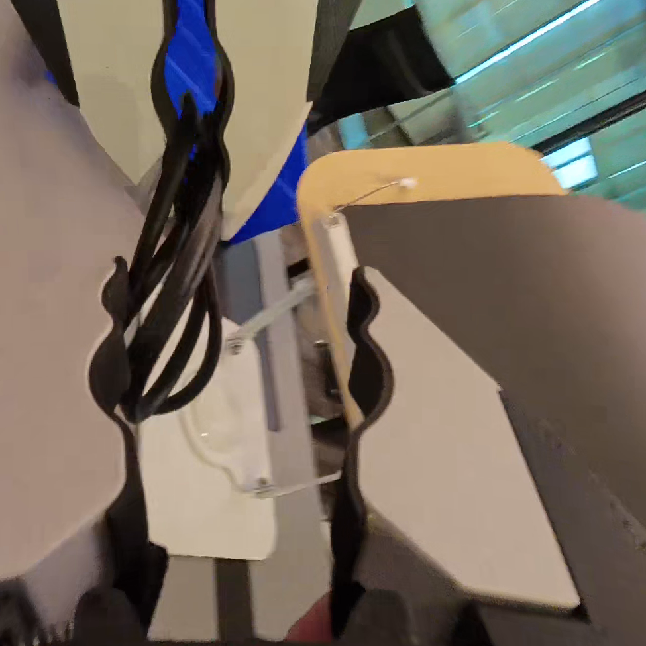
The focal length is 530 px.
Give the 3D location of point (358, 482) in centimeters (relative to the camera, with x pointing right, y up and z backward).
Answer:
(0.4, -2.2, -7.6)

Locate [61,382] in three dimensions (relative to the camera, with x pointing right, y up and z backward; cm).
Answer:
(-4.5, -1.0, -8.5)

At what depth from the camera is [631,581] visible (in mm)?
70

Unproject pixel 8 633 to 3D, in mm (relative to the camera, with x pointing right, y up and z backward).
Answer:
(-35, -35, -55)

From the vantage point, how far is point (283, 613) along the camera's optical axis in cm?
46.6

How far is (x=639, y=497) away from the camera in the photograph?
0.394 metres

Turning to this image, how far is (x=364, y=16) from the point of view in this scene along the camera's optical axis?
4.958 m

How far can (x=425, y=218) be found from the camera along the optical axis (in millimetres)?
430

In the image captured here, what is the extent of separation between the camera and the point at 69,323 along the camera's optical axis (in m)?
0.099

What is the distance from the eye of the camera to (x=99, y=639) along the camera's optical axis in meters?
0.053

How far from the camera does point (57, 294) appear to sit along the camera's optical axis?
36.0cm

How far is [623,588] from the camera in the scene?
0.225ft
